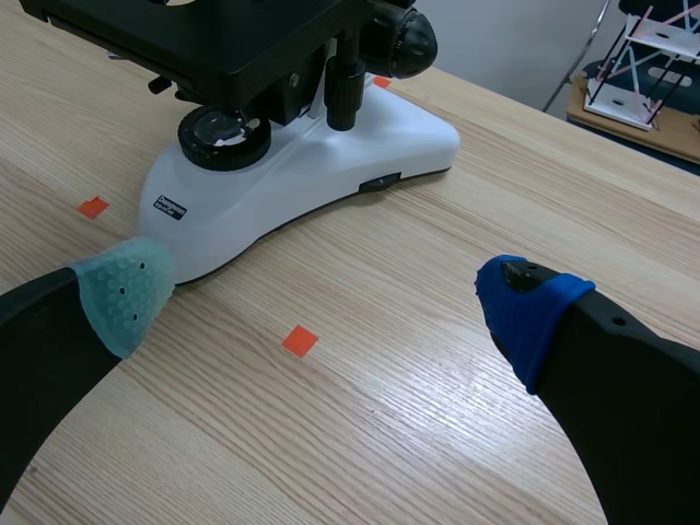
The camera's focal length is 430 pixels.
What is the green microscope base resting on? The microscope base is white, not green, and it rests on a table with a wood-grain surface.
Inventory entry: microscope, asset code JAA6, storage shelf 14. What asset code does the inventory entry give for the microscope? JAA6
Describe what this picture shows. A white and black microscope stands on a wood-grain table marked with small orange squares, with two black gripper fingers, one with a teal tip cover and one with a blue wrap, reaching in from the sides.
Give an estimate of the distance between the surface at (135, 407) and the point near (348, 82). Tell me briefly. Close to 0.251 m.
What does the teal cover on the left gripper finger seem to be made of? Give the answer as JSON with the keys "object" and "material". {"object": "teal fingertip cover", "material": "rubber or silicone"}
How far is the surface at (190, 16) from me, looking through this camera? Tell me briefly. Around 0.196 m.
